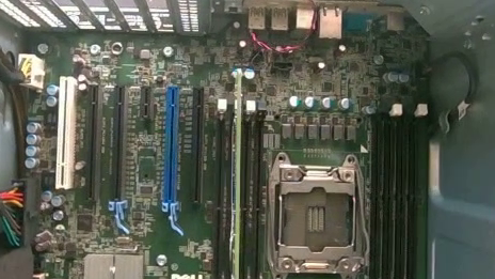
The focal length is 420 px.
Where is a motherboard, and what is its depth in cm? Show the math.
Pixel: (149, 126)
Edge pixels: (41, 199), (425, 183)
Apparent size = sqrt((425 - 41)^2 + (199 - 183)^2) = 384 px
Physical size: about 30.4 cm
Depth = focal length * physical size / apparent size = 420 * 30.4 / 384 = 33.2 cm
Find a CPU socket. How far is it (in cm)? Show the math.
Pixel: (316, 210)
Edge pixels: (316, 273), (319, 166)
Apparent size = sqrt((319 - 316)^2 + (273 - 166)^2) = 107 px
Physical size: about 8.4 cm
Depth = focal length * physical size / apparent size = 420 * 8.4 / 107 = 33.0 cm
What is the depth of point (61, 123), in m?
0.319
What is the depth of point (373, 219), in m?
0.332
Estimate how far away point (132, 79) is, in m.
0.335
